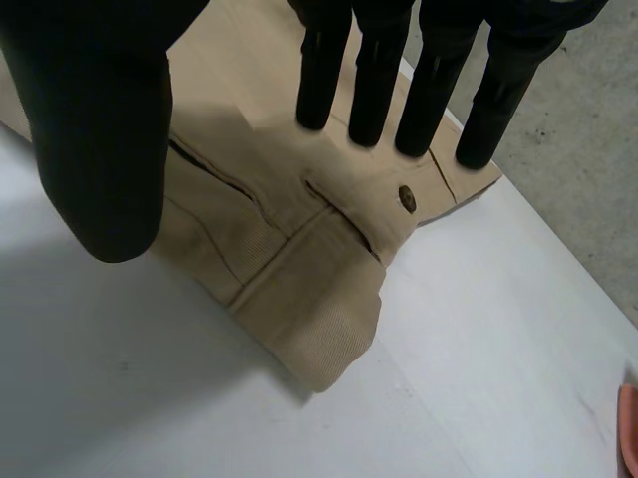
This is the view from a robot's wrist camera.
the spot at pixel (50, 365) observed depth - 97 mm.
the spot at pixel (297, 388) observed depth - 136 mm.
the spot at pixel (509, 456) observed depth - 187 mm.
